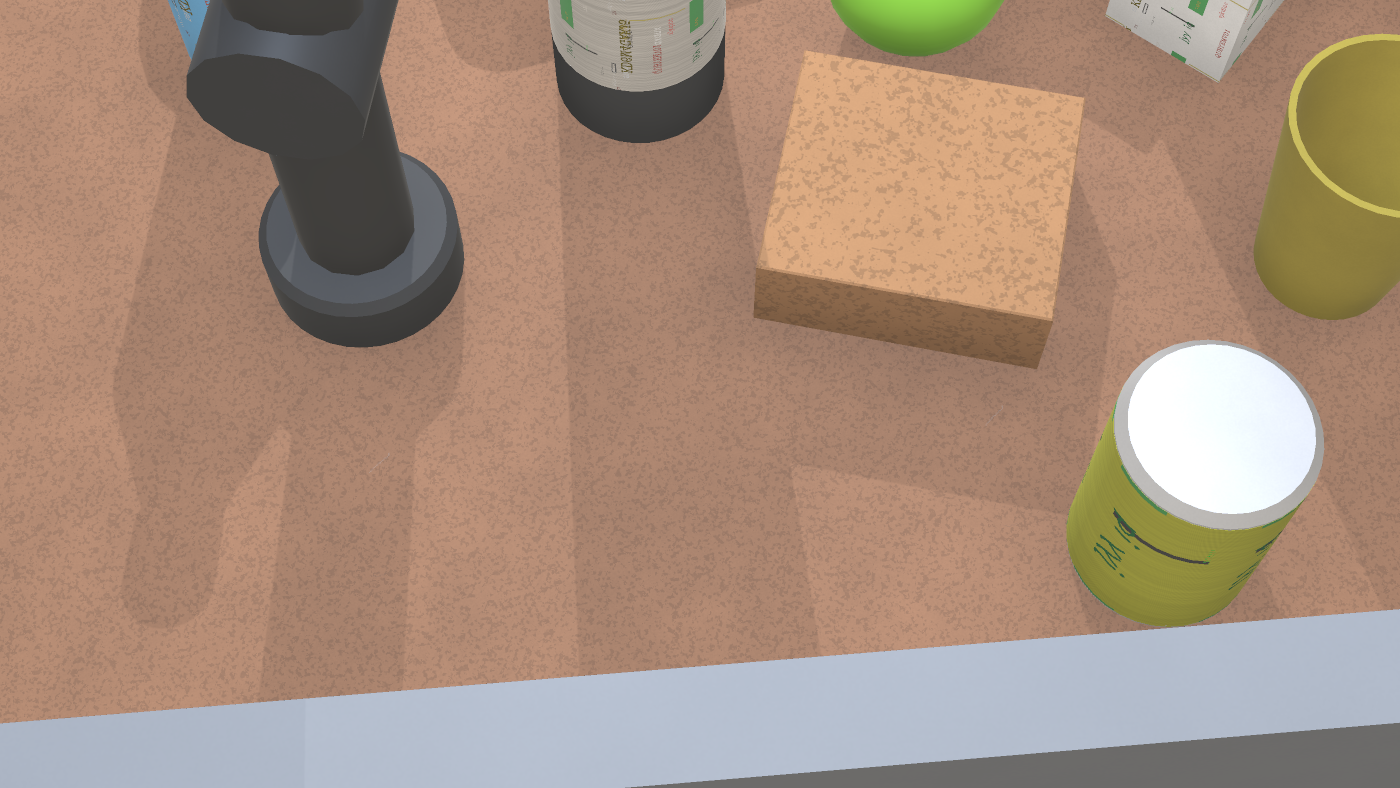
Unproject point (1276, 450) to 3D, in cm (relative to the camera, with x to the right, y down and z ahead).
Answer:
(20.2, 2.0, 69.7)

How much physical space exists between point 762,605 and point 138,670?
0.245 meters

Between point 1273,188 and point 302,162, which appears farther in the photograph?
point 1273,188

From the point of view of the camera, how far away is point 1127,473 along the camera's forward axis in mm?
698

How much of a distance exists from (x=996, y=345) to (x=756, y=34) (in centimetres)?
19.4

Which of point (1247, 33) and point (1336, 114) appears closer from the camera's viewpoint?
point (1336, 114)

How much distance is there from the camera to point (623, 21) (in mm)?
803

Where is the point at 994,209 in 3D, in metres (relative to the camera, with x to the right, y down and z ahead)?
(0.121, -0.076, 0.816)

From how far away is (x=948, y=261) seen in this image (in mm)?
806

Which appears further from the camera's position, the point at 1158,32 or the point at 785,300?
the point at 1158,32

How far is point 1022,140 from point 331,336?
30.0 centimetres

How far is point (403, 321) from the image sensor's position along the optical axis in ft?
2.700

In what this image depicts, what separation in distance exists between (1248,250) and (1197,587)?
18.7 cm

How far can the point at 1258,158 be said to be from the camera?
880 mm

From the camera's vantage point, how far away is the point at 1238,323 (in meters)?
0.843

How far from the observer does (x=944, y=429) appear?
821mm

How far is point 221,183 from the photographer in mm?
873
